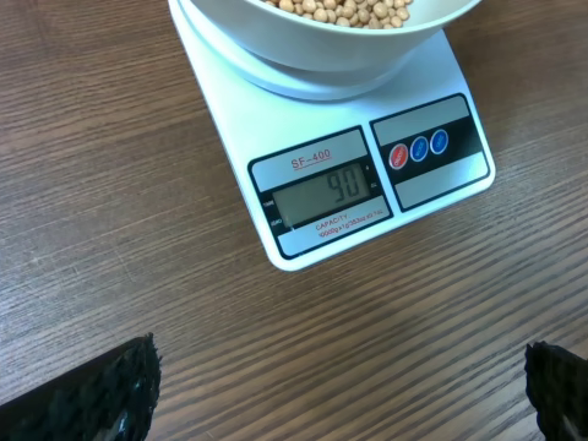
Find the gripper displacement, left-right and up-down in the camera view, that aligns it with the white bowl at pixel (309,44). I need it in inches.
0.6 to the left, 2.6 up
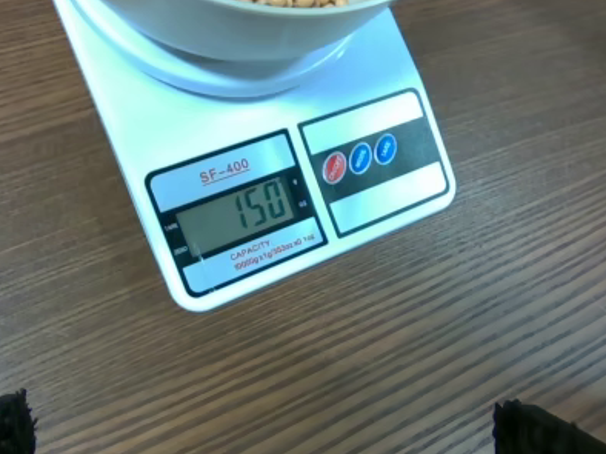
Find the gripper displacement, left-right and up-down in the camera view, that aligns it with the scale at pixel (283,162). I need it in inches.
0.1 to the right, 0.3 up
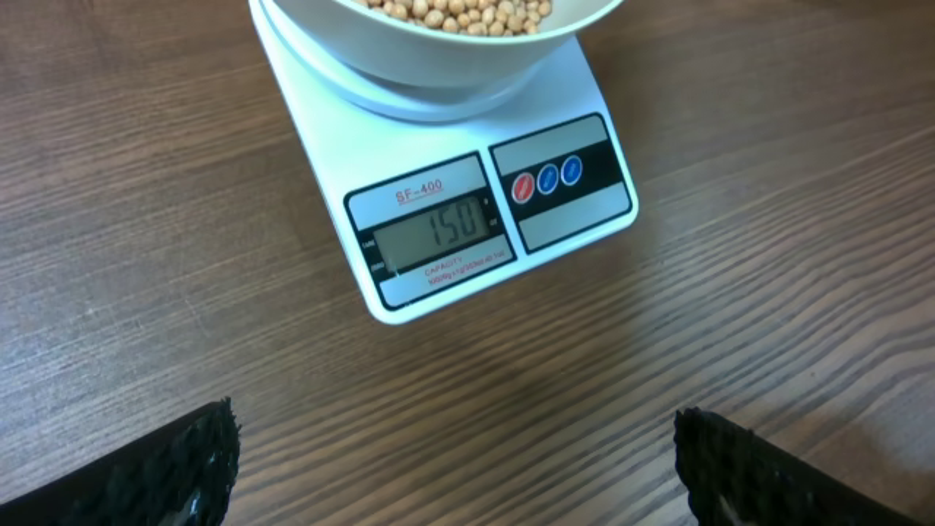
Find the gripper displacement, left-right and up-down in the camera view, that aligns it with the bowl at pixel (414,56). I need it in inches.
0.7 to the left, 2.6 up
